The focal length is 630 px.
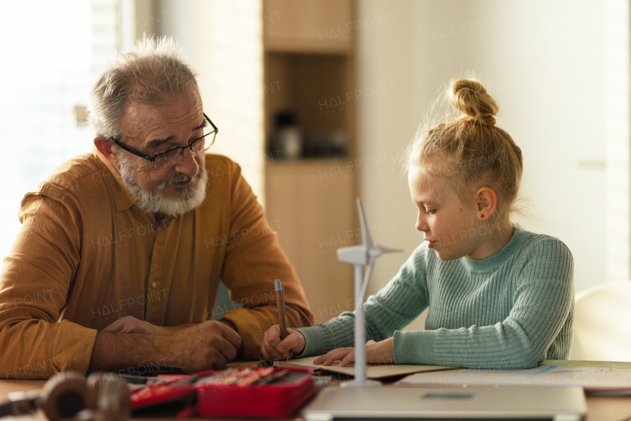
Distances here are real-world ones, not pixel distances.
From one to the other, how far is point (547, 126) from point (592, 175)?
28 centimetres

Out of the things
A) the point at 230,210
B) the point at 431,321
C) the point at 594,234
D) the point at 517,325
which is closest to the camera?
the point at 517,325

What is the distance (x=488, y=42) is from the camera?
9.24ft

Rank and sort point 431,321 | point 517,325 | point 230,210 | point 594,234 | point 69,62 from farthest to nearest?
point 69,62 > point 594,234 > point 230,210 > point 431,321 > point 517,325

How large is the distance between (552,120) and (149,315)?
1.72 metres

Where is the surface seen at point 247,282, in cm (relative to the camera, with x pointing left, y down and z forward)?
(17, 18, 154)

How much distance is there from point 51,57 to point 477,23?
1.92m

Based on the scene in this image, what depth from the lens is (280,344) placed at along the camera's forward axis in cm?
120

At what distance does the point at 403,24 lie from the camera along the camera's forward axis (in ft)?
10.4

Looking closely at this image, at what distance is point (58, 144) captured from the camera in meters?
2.81

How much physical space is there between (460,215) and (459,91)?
0.87 ft

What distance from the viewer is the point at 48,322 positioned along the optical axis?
122 cm

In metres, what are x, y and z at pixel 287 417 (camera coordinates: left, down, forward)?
(0.04, 0.26, 0.80)

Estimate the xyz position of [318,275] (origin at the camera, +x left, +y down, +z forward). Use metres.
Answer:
(-0.02, 0.32, 3.13)

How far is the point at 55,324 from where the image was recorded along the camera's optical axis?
3.75 ft

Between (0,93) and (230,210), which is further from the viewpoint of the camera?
(0,93)

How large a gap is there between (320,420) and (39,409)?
38cm

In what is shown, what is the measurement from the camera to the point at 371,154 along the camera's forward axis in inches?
124

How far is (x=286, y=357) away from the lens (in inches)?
48.1

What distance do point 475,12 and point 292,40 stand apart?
867 millimetres

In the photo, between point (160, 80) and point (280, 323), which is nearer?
point (280, 323)

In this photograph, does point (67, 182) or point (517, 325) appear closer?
point (517, 325)

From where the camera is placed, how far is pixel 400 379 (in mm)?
1012
